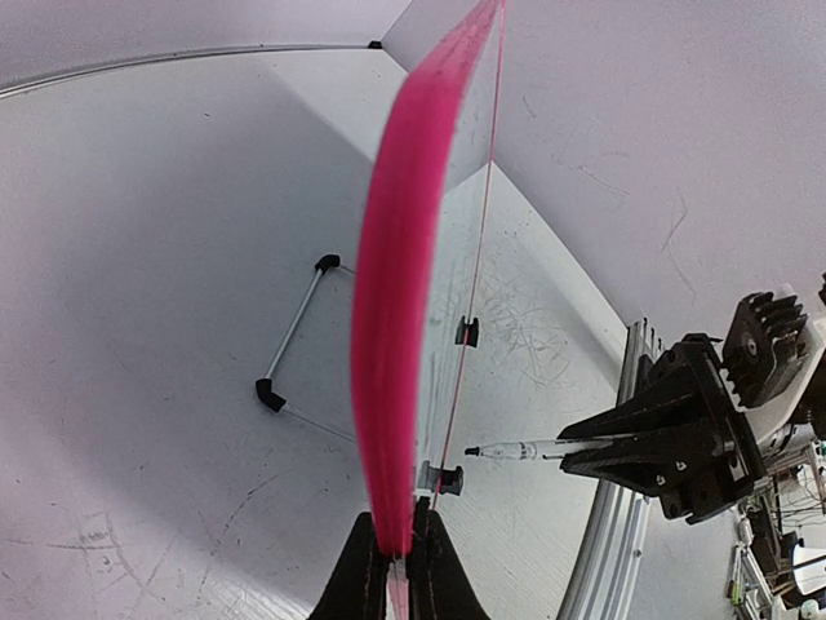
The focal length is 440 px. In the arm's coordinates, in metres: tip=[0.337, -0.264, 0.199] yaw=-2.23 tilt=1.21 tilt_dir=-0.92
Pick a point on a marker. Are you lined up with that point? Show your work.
Marker: at (518, 451)
Spot straight below the gripper: (219, 558)
Gap right in the image ≈ 0.104 m
Gap up in the image ≈ 0.054 m
Image right, in the arm's axes = (cos(yaw), sin(yaw)) = (cos(-2.23), sin(-2.23)) = (-0.612, -0.790)
Image up, in the arm's axes = (-sin(yaw), cos(yaw)) = (0.790, -0.612)
Move = gap right × image right + gap up × image up = 0.104 × (-0.612, -0.790) + 0.054 × (0.790, -0.612) = (-0.021, -0.115) m
Target = tip + move = (0.337, -0.264) + (-0.021, -0.115) = (0.316, -0.379) m
Length of the move = √((-0.021)² + (-0.115)²) = 0.117 m
Lined up (within 0.02 m)? 0.117 ≥ 0.02, so no
